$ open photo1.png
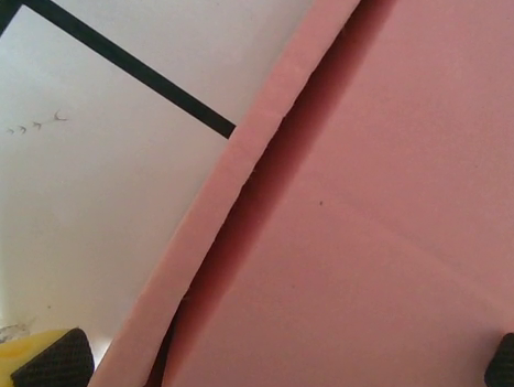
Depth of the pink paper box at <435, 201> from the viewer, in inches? 3.7 in from the camera.
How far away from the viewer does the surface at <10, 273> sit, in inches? Around 4.1 in.
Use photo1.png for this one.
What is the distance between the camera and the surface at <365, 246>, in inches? About 3.6 in.
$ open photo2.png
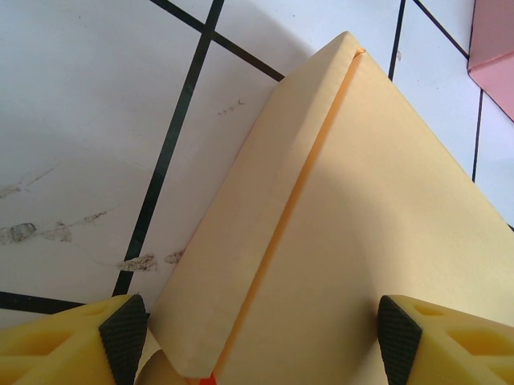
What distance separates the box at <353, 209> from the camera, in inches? Looks like 3.6 in.
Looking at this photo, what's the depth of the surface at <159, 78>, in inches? Around 4.1 in.
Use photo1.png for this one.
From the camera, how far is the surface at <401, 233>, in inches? 3.7 in from the camera.
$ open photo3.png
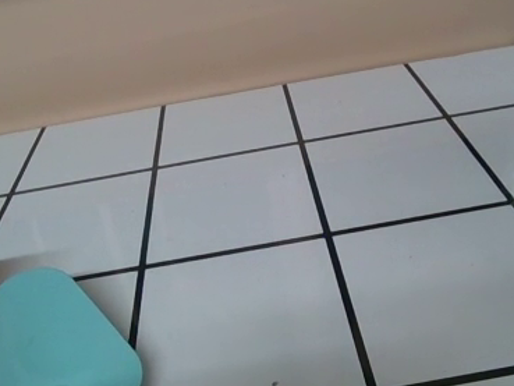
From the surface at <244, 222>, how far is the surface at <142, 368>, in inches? Roughly 4.1 in.
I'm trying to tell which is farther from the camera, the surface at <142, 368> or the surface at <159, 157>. The farther one is the surface at <159, 157>.
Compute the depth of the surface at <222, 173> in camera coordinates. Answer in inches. Close to 14.0 in.
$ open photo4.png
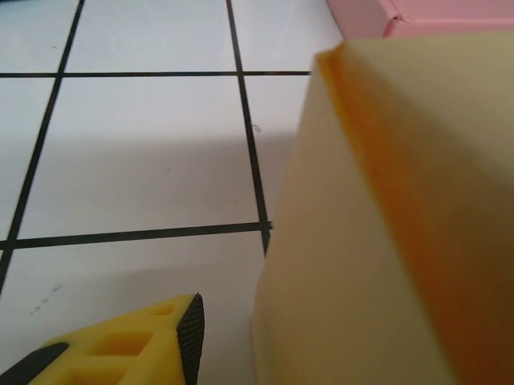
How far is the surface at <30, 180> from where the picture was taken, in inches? I'd say 5.4 in.
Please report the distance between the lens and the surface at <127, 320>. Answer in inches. The camera is 2.9 in from the surface at <127, 320>.
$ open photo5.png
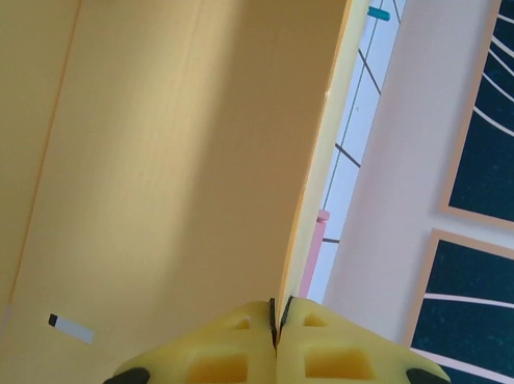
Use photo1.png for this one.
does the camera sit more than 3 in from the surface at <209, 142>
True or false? True
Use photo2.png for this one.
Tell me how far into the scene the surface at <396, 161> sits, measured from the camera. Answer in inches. I'd estimate 4.0 in.
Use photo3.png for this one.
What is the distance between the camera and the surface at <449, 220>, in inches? It's roughly 11.1 in from the lens.
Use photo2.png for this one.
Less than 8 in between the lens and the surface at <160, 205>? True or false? True
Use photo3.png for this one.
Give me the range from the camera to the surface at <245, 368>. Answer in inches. About 8.9 in from the camera.
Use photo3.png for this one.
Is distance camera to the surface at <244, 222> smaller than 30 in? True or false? True
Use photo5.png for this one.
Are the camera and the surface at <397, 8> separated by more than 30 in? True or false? False
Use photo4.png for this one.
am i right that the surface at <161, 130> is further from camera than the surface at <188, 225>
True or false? True
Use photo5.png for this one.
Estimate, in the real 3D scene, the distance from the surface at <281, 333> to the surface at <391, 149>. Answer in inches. Roughly 20.0 in.
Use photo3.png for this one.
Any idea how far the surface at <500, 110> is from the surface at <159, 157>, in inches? Straight line: 9.2 in.
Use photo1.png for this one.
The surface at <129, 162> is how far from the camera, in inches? Roughly 4.2 in from the viewpoint.
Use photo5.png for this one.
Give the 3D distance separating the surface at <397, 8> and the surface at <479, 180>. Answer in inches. Estimated: 9.5 in.
